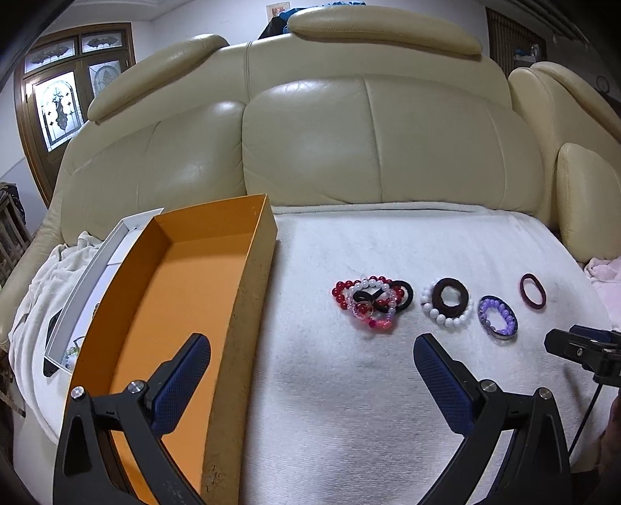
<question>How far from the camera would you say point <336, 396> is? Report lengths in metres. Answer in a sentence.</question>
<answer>That's 0.169 m.</answer>
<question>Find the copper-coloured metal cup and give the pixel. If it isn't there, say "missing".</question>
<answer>missing</answer>
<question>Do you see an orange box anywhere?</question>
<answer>Yes.</answer>
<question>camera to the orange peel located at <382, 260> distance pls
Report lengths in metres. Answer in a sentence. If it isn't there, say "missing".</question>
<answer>missing</answer>
